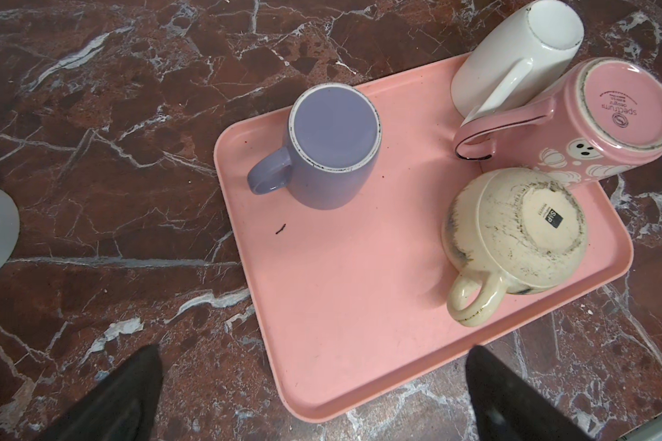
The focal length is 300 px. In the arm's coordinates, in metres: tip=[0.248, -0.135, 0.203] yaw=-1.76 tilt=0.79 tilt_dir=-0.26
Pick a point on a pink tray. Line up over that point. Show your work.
Pink tray: pixel (350, 278)
Going straight down, the gripper lands at: (299, 323)
Offset right in the picture ≈ 0.049 m
Offset up in the picture ≈ 0.037 m
Picture right, in the arm's axes = (cos(yaw), sin(yaw)) = (cos(-1.76), sin(-1.76)) = (-0.188, -0.982)
Picture up, in the arm's axes = (-sin(yaw), cos(yaw)) = (0.982, -0.188)
Move = offset right · picture right + offset up · picture up = 0.049 · (-0.188, -0.982) + 0.037 · (0.982, -0.188) = (0.027, -0.055) m
Goal = tip + move = (0.248, -0.135) + (0.027, -0.055) = (0.275, -0.190) m
Length of the move = √(0.027² + (-0.055)²) = 0.061 m
Lined up before moving (within 0.02 m)? 0.061 ≥ 0.02, so no
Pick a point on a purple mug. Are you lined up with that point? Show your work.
Purple mug: pixel (323, 163)
Going straight down, the gripper lands at: (299, 323)
Offset right in the picture ≈ 0.015 m
Offset up in the picture ≈ 0.111 m
Picture right, in the arm's axes = (cos(yaw), sin(yaw)) = (cos(-1.76), sin(-1.76)) = (-0.188, -0.982)
Picture up, in the arm's axes = (-sin(yaw), cos(yaw)) = (0.982, -0.188)
Move = offset right · picture right + offset up · picture up = 0.015 · (-0.188, -0.982) + 0.111 · (0.982, -0.188) = (0.106, -0.036) m
Goal = tip + move = (0.248, -0.135) + (0.106, -0.036) = (0.354, -0.171) m
Length of the move = √(0.106² + (-0.036)²) = 0.112 m
Lined up (within 0.02 m)? 0.112 ≥ 0.02, so no
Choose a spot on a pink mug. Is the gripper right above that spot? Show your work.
Pink mug: pixel (598, 125)
Going straight down, the gripper lands at: (299, 323)
Offset right in the picture ≈ 0.214 m
Offset up in the picture ≈ 0.130 m
Picture right, in the arm's axes = (cos(yaw), sin(yaw)) = (cos(-1.76), sin(-1.76)) = (-0.188, -0.982)
Picture up, in the arm's axes = (-sin(yaw), cos(yaw)) = (0.982, -0.188)
Move = offset right · picture right + offset up · picture up = 0.214 · (-0.188, -0.982) + 0.130 · (0.982, -0.188) = (0.087, -0.235) m
Goal = tip + move = (0.248, -0.135) + (0.087, -0.235) = (0.335, -0.370) m
Length of the move = √(0.087² + (-0.235)²) = 0.251 m
Lined up (within 0.02 m)? 0.251 ≥ 0.02, so no
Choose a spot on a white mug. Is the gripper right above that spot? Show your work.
White mug: pixel (526, 53)
Going straight down, the gripper lands at: (299, 323)
Offset right in the picture ≈ 0.193 m
Offset up in the picture ≈ 0.208 m
Picture right, in the arm's axes = (cos(yaw), sin(yaw)) = (cos(-1.76), sin(-1.76)) = (-0.188, -0.982)
Picture up, in the arm's axes = (-sin(yaw), cos(yaw)) = (0.982, -0.188)
Move = offset right · picture right + offset up · picture up = 0.193 · (-0.188, -0.982) + 0.208 · (0.982, -0.188) = (0.168, -0.229) m
Goal = tip + move = (0.248, -0.135) + (0.168, -0.229) = (0.416, -0.364) m
Length of the move = √(0.168² + (-0.229)²) = 0.284 m
Lined up (within 0.02 m)? 0.284 ≥ 0.02, so no
